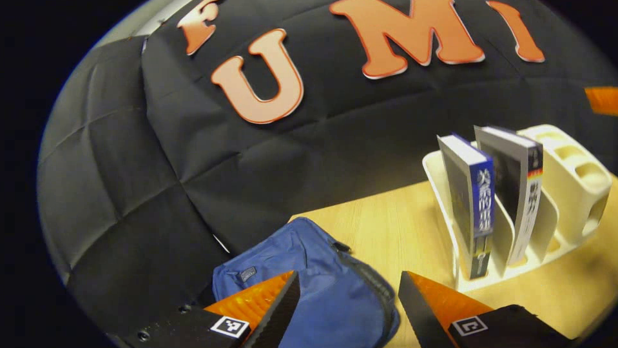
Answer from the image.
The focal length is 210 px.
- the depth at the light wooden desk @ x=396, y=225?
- 47.7cm
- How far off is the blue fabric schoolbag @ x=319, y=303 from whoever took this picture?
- 27.5cm
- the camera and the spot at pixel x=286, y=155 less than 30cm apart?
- No
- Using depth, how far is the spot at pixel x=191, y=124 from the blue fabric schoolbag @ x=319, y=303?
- 77.6cm
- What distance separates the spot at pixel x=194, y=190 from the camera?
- 75.7cm
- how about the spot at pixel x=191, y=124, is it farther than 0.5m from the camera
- Yes
